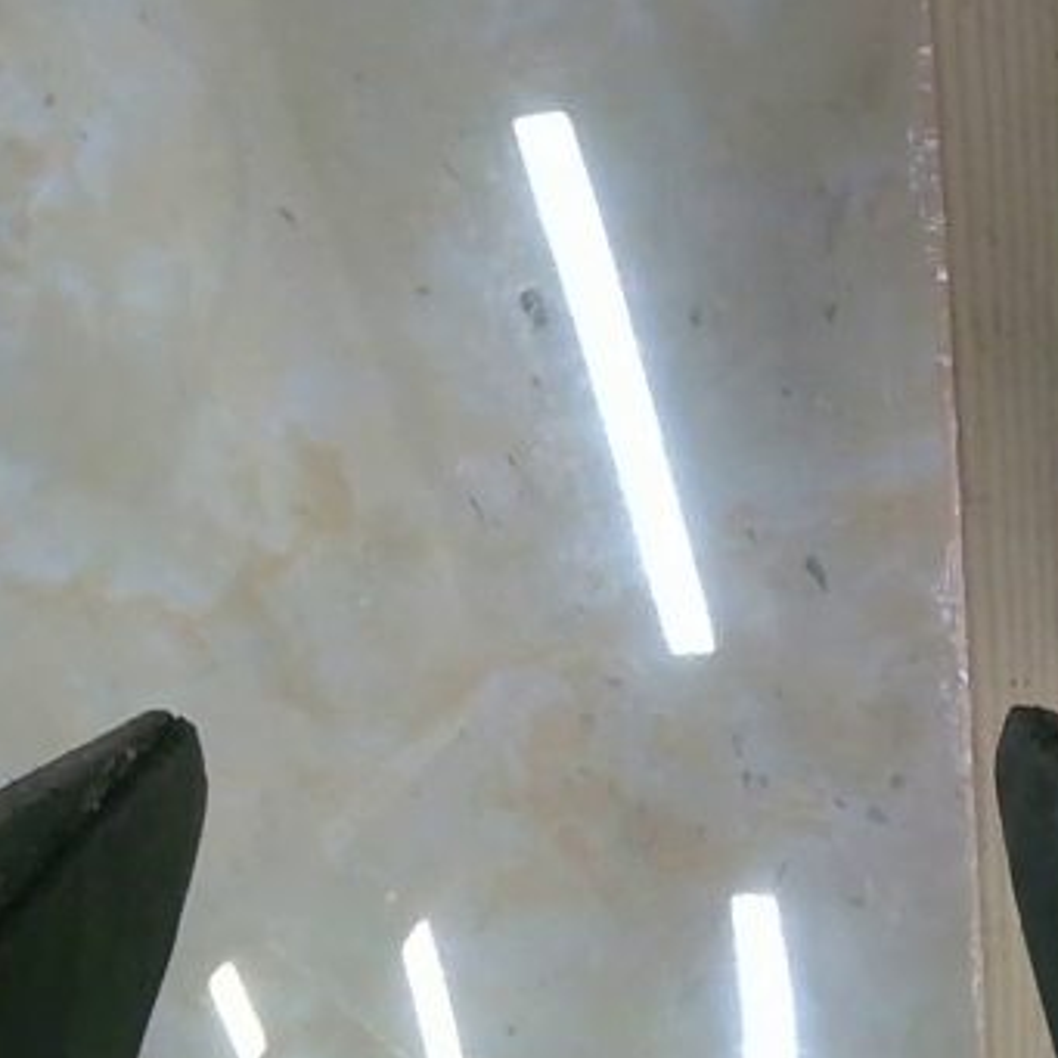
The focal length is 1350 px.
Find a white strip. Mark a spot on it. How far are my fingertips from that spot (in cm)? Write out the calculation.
Where the fingertips would meet: pixel (598, 735), depth ≈ 14.9 cm
White strip: pixel (563, 197), depth ≈ 18.9 cm
Ahead = object depth - fingertip depth = 18.9 - 14.9 = 4.0 cm
Right of the fingertips ≈ -0.6 cm
Down from the fingertips ≈ -7.0 cm
Straight-line distance = √(ahead² + right² + down²) = √(4.0² + (-0.6)² + (-7.0)²) = 8.1 cm
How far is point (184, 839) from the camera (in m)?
0.14
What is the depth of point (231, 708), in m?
0.27
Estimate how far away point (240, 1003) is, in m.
0.31
